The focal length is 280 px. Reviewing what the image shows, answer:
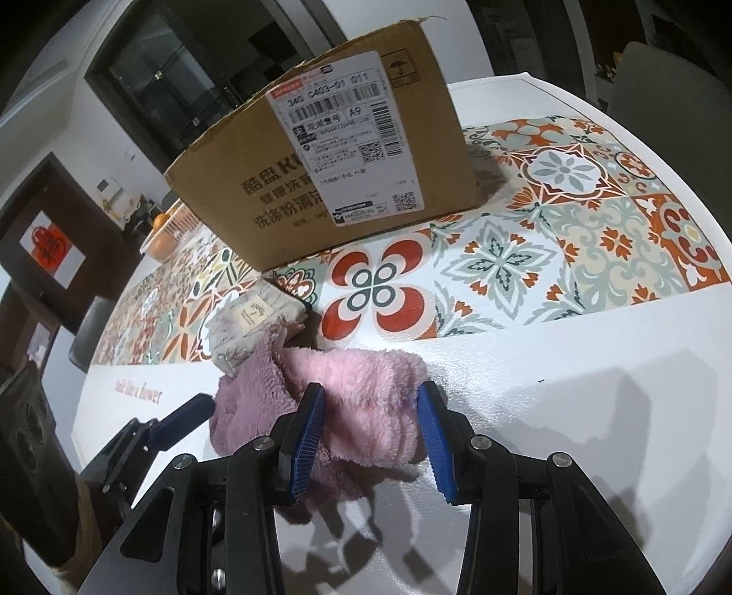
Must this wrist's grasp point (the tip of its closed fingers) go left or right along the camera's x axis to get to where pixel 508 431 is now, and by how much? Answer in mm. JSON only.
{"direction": "right", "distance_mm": 65}

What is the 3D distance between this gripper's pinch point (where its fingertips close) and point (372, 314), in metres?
0.072

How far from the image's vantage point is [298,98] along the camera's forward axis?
0.435 feet

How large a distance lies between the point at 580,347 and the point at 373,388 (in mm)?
110

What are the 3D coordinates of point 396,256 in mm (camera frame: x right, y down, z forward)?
(20, -45, 212)

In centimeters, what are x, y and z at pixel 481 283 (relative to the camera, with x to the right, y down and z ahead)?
(7.0, -2.0, 16.6)

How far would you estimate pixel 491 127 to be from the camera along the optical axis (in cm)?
26.8

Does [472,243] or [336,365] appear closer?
[336,365]

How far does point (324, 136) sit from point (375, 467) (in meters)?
0.202

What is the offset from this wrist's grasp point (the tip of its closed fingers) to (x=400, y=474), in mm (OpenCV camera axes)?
(14, 44, -2)

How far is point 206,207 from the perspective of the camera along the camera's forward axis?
204 millimetres

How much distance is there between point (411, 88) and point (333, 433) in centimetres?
19.1

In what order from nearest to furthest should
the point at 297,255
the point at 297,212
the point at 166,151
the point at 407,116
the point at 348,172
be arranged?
1. the point at 407,116
2. the point at 348,172
3. the point at 297,212
4. the point at 297,255
5. the point at 166,151

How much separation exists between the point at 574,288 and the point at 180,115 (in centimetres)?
216.4

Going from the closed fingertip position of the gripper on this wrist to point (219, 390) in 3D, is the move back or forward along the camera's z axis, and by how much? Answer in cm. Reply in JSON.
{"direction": "forward", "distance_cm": 4.9}

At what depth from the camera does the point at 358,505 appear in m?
0.125

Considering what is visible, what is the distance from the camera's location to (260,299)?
0.231m

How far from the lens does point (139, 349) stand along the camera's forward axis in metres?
0.380

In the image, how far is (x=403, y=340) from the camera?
0.170 m

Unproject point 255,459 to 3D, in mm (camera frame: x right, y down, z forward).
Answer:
(-33, 42, 69)

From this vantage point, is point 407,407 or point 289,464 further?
point 407,407

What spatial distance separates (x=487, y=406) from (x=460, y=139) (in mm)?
164

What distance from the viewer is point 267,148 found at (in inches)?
6.40

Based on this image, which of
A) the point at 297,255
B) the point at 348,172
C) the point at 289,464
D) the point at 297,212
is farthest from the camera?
the point at 297,255

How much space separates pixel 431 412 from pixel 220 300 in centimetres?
29.3

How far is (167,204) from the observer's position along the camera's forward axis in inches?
31.32

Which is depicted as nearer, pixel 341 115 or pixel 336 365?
pixel 336 365
